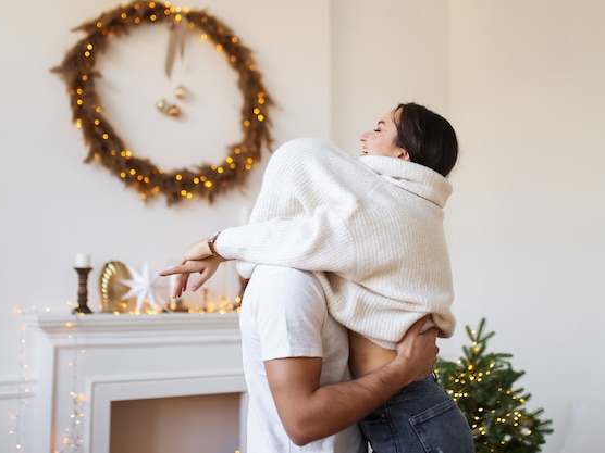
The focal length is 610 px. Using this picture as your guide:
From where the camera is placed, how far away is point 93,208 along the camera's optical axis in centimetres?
300

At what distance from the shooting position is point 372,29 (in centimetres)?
386

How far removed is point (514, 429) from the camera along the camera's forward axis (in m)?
2.24

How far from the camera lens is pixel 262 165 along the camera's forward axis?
11.3 feet

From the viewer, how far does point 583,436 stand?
2740 mm

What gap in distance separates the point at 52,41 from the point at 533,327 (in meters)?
2.82

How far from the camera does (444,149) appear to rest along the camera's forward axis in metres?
1.17

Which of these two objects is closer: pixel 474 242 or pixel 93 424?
pixel 93 424

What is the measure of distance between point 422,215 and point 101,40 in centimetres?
251

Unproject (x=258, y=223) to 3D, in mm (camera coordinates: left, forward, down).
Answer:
(75, 1046, -6)

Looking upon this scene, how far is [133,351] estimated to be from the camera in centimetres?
278

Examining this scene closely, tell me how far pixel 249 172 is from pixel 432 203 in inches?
92.7

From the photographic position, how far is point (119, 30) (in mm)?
3109

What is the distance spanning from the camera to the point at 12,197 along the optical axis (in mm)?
2829

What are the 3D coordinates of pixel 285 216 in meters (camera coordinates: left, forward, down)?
(0.03, 1.05, -0.02)

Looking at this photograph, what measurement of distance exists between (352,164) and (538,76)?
2638 mm

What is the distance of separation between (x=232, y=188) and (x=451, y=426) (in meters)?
2.42

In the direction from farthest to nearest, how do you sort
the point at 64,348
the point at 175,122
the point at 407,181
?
the point at 175,122
the point at 64,348
the point at 407,181

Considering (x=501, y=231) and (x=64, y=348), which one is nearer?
(x=64, y=348)

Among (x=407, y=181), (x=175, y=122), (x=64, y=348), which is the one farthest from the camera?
(x=175, y=122)

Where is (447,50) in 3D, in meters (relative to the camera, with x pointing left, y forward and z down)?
(-0.98, 4.11, -1.19)

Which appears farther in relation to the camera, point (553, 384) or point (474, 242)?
point (474, 242)

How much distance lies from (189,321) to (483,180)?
193cm
